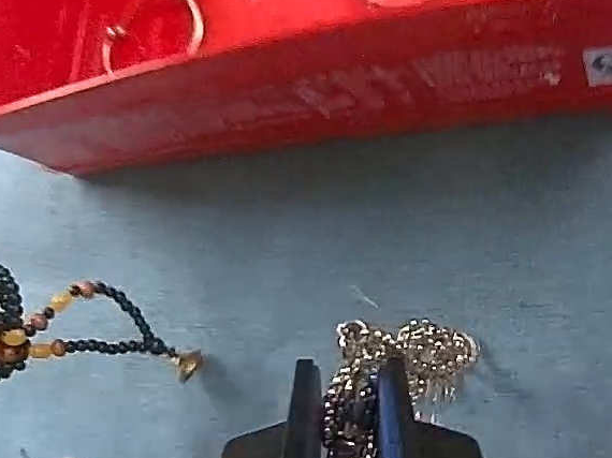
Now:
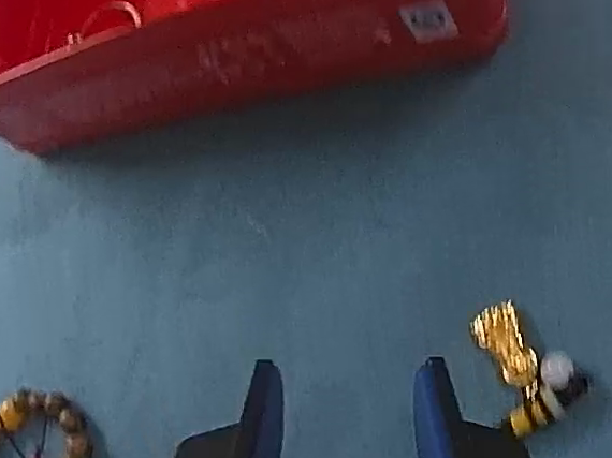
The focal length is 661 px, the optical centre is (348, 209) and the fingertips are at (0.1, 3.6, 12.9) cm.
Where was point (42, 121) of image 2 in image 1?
[80, 144]
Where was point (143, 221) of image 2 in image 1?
[212, 274]
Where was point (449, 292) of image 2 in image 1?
[611, 401]
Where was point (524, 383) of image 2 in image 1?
out of view
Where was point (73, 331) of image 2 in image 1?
[124, 397]
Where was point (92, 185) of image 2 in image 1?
[144, 222]
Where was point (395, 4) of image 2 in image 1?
[579, 46]
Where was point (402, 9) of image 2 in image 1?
[587, 51]
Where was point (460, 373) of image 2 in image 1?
out of view
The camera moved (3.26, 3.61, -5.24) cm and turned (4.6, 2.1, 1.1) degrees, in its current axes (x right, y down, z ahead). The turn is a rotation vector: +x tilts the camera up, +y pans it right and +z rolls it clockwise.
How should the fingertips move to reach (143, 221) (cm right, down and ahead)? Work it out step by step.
Match in image 1: (212, 274)
Lens distortion: small
Without the rotation = (212, 274) rotated by (-4.6, -2.1, -1.1) degrees = (187, 332)
Parallax in y = 332 - 221 = 111 px
Pixels from centre = 332 - 209 = 123 px
Depth = (focal length × move down - pixels from centre × move ahead) / parallax = (661 × 3.61 - 123 × (-5.24)) / 111 = (2386.21 - (-644.52)) / 111 = 3030.73 / 111 = 27.3 cm
Right of the camera ≈ -8.8 cm
Down from the camera ≈ 0.5 cm
From the fingertips = (right, down, depth) - fingertips = (-8.8, 0.5, 27.3) - (0.1, 3.6, 12.9) = (-8.9, -3.1, 14.4) cm
Would closing now pinch that exact spot? no
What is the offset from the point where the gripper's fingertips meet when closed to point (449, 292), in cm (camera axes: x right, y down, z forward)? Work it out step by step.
Match in image 1: (611, 401)
Lens distortion: too large to triangulate
Depth ≈ 21.1 cm
Right of the camera = (x - centre x) × depth / focal length = (449 - 348) × 21.1 / 661 = 3.2 cm
Down from the camera = (y - centre y) × depth / focal length = (292 - 209) × 21.1 / 661 = 2.6 cm
From the fingertips = (right, down, depth) - fingertips = (3.2, 2.6, 21.1) - (0.1, 3.6, 12.9) = (3.1, -1.0, 8.2) cm
Would closing now pinch that exact spot? no
